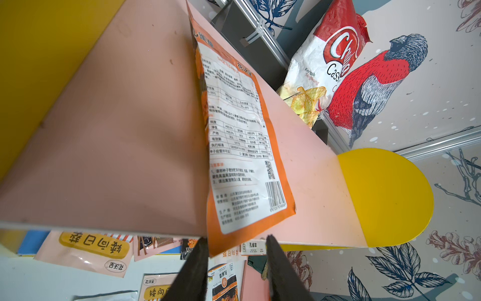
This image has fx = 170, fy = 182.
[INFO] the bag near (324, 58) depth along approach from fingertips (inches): 10
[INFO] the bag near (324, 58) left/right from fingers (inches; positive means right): 6
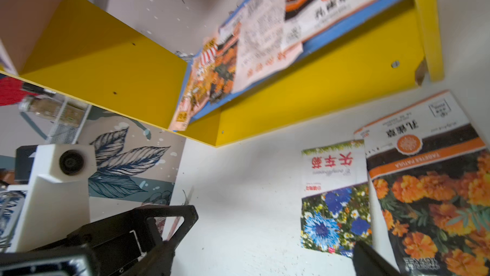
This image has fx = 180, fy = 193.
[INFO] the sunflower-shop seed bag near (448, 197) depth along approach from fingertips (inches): 3
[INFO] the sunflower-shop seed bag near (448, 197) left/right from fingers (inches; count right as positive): 8
